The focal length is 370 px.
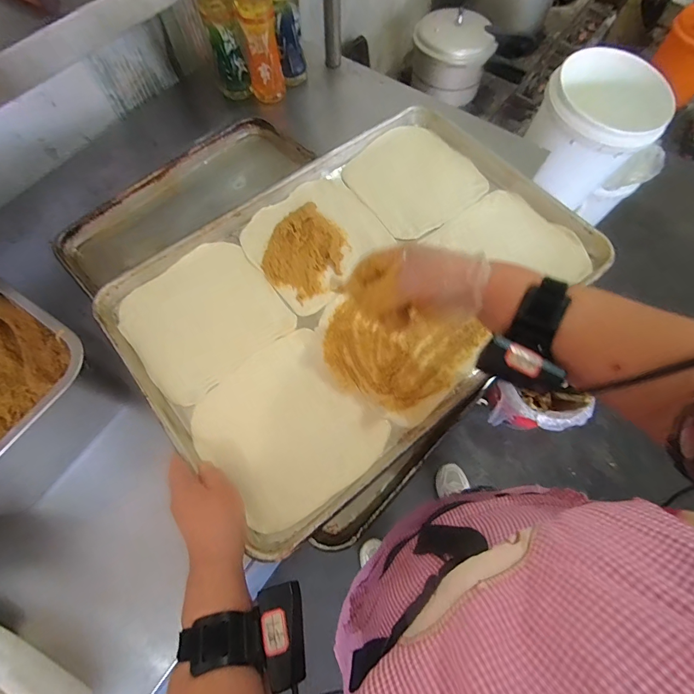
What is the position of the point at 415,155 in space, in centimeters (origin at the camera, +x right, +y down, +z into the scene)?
(11.1, -31.2, 60.6)

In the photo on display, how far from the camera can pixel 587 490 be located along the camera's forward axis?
1.311m

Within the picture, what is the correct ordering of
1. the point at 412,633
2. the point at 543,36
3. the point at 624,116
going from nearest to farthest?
the point at 412,633 < the point at 624,116 < the point at 543,36

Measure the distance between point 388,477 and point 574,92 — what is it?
1.195 meters

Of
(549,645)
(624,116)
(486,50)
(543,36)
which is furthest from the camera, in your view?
(543,36)

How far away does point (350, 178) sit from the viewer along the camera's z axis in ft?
1.907

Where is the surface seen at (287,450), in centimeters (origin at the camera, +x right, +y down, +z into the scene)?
(-6.9, 11.9, 43.1)

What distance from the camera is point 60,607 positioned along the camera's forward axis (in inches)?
19.29

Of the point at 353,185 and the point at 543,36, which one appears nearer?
the point at 353,185

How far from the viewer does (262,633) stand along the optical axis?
304mm

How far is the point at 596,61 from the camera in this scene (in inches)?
41.06

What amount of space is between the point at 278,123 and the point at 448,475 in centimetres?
110.3

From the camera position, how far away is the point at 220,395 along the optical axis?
17.81 inches

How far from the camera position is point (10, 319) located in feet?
1.856

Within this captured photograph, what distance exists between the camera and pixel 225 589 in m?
0.317

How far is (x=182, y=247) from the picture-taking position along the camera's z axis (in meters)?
0.522

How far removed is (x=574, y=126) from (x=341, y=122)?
0.592 meters

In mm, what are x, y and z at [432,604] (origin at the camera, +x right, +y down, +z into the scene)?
(59, 176, 255)

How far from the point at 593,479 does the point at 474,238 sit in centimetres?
119.1

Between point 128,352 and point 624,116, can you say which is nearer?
point 128,352

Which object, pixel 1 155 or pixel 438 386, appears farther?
pixel 1 155

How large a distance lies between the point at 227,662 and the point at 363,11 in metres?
1.704

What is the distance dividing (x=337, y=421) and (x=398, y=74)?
5.498 feet
